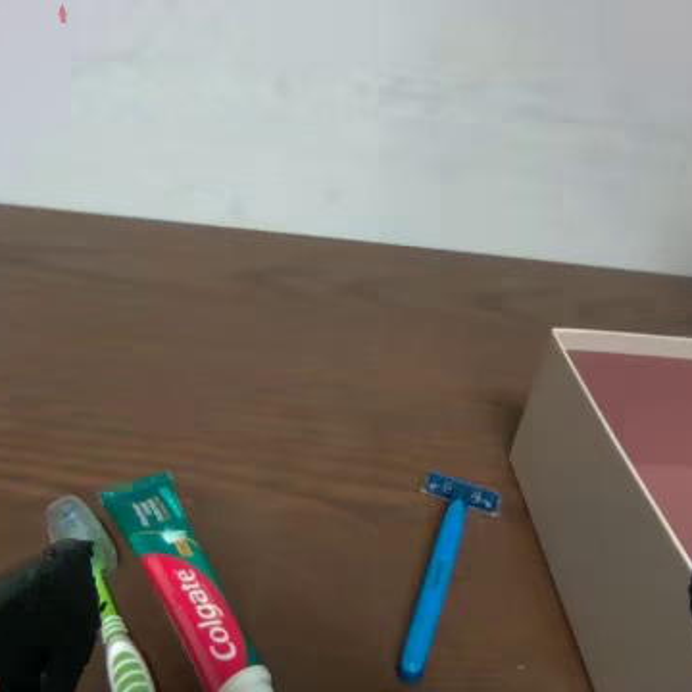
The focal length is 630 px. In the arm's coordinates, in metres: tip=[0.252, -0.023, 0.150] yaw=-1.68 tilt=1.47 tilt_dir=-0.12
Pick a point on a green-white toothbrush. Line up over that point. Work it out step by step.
Green-white toothbrush: pixel (74, 521)
Where the gripper would land: below the picture
Gap right in the picture ≈ -0.108 m
Gap up in the picture ≈ 0.118 m
Picture right, in the arm's axes = (cos(yaw), sin(yaw)) = (cos(-1.68), sin(-1.68)) = (-0.109, -0.994)
Picture up, in the arm's axes = (-sin(yaw), cos(yaw)) = (0.994, -0.109)
Move = gap right · picture right + gap up · picture up = -0.108 · (-0.109, -0.994) + 0.118 · (0.994, -0.109) = (0.129, 0.094) m
New position = tip + move = (0.252, -0.023) + (0.129, 0.094) = (0.381, 0.071) m
Length of the move = √(0.129² + 0.094²) = 0.160 m
Lined up already (within 0.02 m)? 0.160 ≥ 0.02, so no
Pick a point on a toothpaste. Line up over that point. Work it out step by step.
Toothpaste: pixel (141, 502)
Where the gripper would land: below the picture
Gap right in the picture ≈ -0.089 m
Gap up in the picture ≈ 0.144 m
Picture right, in the arm's axes = (cos(yaw), sin(yaw)) = (cos(-1.68), sin(-1.68)) = (-0.109, -0.994)
Picture up, in the arm's axes = (-sin(yaw), cos(yaw)) = (0.994, -0.109)
Move = gap right · picture right + gap up · picture up = -0.089 · (-0.109, -0.994) + 0.144 · (0.994, -0.109) = (0.153, 0.073) m
New position = tip + move = (0.252, -0.023) + (0.153, 0.073) = (0.405, 0.050) m
Length of the move = √(0.153² + 0.073²) = 0.170 m
Lined up already (within 0.02 m)? 0.170 ≥ 0.02, so no
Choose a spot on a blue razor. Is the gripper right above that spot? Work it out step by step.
Blue razor: pixel (448, 489)
Where the gripper would land: below the picture
Gap right in the picture ≈ 0.061 m
Gap up in the picture ≈ 0.182 m
Picture right, in the arm's axes = (cos(yaw), sin(yaw)) = (cos(-1.68), sin(-1.68)) = (-0.109, -0.994)
Picture up, in the arm's axes = (-sin(yaw), cos(yaw)) = (0.994, -0.109)
Move = gap right · picture right + gap up · picture up = 0.061 · (-0.109, -0.994) + 0.182 · (0.994, -0.109) = (0.174, -0.080) m
New position = tip + move = (0.252, -0.023) + (0.174, -0.080) = (0.426, -0.103) m
Length of the move = √(0.174² + (-0.080)²) = 0.192 m
Lined up (within 0.02 m)? 0.192 ≥ 0.02, so no
